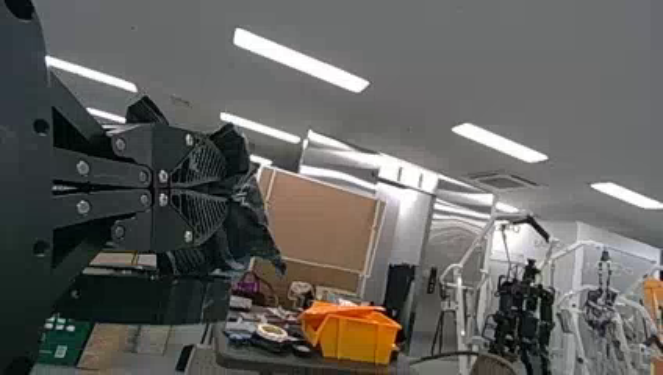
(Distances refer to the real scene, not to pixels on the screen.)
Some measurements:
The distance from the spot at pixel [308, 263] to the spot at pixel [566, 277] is 4.32 metres.
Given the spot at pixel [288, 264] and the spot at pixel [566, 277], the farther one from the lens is the spot at pixel [566, 277].
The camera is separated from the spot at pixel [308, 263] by 3.48 metres.
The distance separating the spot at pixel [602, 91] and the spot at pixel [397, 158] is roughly 2.69 metres.
